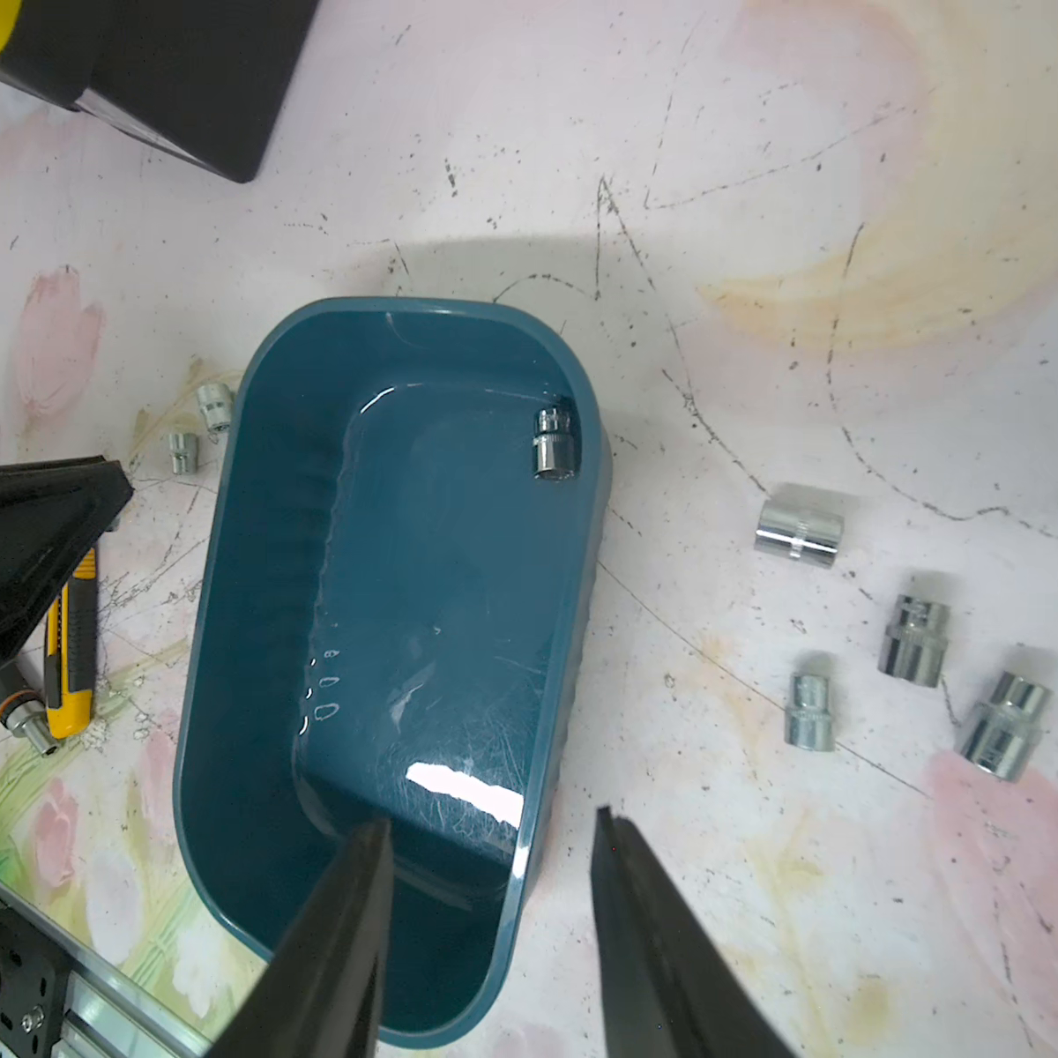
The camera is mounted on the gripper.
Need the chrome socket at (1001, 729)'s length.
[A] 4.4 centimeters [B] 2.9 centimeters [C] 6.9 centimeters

B

